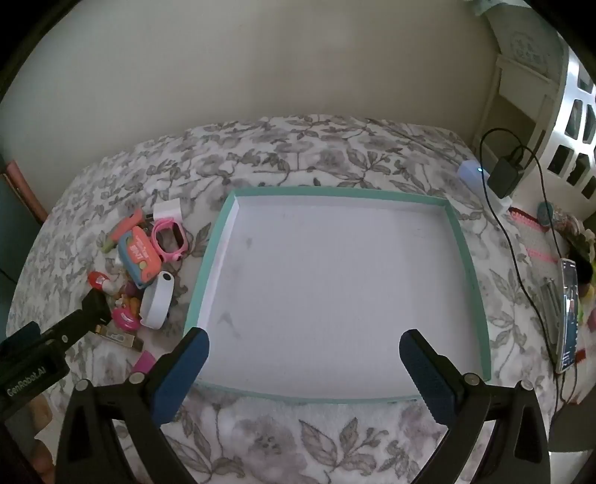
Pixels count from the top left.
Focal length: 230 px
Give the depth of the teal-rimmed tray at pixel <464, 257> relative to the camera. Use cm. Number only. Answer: 22.2
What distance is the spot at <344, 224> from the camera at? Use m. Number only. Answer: 0.274
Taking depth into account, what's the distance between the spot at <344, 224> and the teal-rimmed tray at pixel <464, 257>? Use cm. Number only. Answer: 15.5
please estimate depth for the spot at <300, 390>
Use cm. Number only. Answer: 18.3
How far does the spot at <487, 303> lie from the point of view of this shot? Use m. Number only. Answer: 0.209
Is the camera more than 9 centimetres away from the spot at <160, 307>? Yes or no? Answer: Yes
